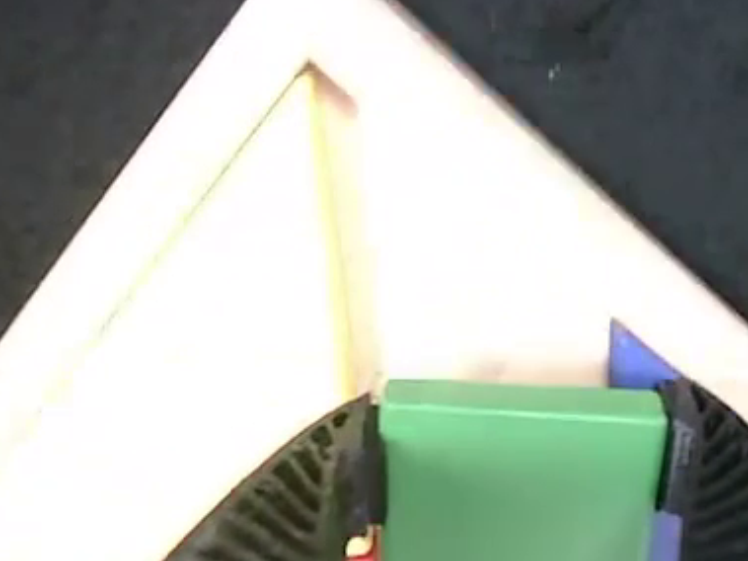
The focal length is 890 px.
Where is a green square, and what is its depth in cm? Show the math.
Pixel: (516, 524)
Opposite edges: (384, 504), (653, 517)
Size in the image = √((653 - 384)² + (517 - 504)²) = 269 px
True size ≈ 3.7 cm
Depth = focal length × true size / size in the image = 890 × 3.7 / 269 = 12.2 cm
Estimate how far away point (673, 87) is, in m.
0.122
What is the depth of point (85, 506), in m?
0.141
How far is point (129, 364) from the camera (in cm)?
13.2
